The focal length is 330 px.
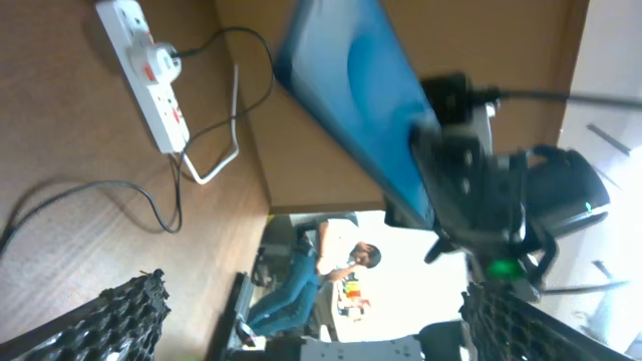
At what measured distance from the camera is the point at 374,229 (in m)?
2.771

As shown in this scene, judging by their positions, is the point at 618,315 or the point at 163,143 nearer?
the point at 163,143

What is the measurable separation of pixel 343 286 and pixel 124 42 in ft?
9.244

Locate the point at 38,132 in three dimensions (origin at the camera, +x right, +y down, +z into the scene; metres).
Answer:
(-0.266, -0.046, 0.303)

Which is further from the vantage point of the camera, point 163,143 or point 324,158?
point 324,158

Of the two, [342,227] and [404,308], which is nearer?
[342,227]

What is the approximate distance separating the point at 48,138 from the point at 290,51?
0.329 meters

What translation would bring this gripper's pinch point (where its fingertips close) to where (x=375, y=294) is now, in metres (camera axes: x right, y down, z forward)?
(0.487, 0.991, 2.853)

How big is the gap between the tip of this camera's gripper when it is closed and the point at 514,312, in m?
0.050

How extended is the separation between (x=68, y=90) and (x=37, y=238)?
154mm

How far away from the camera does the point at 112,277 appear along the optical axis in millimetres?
372

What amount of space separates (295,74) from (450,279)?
3090mm

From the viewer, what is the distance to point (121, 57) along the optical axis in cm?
41.4

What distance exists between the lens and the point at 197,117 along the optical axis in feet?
1.985

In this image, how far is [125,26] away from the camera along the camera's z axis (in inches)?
15.76

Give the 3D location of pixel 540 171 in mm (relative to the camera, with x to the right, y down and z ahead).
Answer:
(185, -8, 274)

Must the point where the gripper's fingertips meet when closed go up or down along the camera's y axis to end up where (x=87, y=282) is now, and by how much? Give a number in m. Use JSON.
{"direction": "down", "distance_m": 0.072}

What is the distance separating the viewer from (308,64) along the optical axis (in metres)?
0.111

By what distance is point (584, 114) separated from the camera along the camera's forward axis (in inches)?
88.99

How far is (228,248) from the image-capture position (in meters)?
0.681

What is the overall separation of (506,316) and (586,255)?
352.4 cm

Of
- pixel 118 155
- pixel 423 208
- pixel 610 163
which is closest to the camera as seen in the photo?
pixel 423 208

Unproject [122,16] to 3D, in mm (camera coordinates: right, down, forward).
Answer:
(-245, -203, 396)

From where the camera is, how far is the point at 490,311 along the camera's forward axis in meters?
0.087

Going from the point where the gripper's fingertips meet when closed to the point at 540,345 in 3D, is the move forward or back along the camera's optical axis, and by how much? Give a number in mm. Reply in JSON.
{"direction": "back", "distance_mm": 28}

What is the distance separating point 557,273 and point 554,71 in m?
2.843

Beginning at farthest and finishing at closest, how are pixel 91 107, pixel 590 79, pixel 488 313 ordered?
pixel 590 79, pixel 91 107, pixel 488 313
